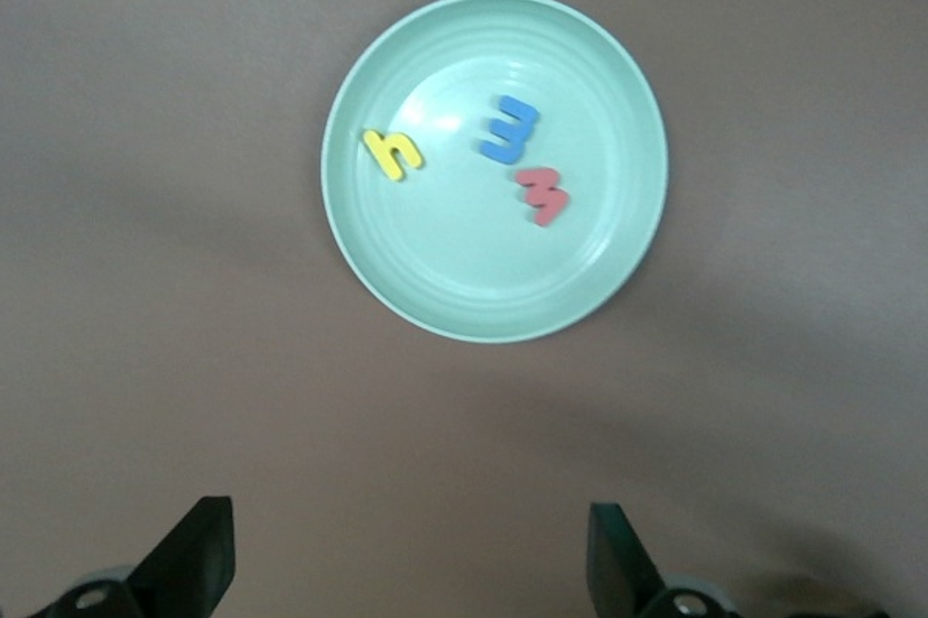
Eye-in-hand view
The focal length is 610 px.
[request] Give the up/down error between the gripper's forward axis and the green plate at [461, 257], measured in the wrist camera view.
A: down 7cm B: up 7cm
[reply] B
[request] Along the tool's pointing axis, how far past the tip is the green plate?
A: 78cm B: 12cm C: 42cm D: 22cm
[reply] D
